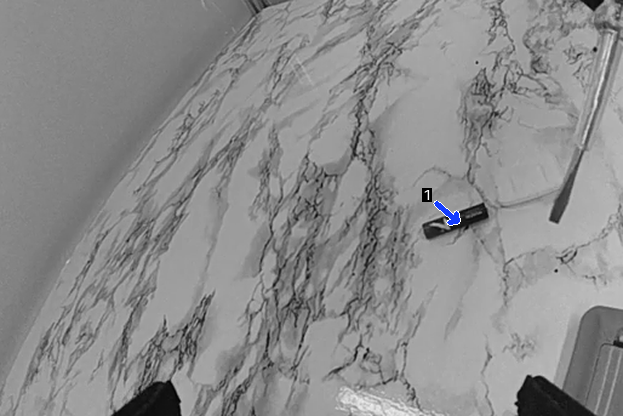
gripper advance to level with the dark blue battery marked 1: 16.2cm.
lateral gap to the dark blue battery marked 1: Right: 7.0cm.
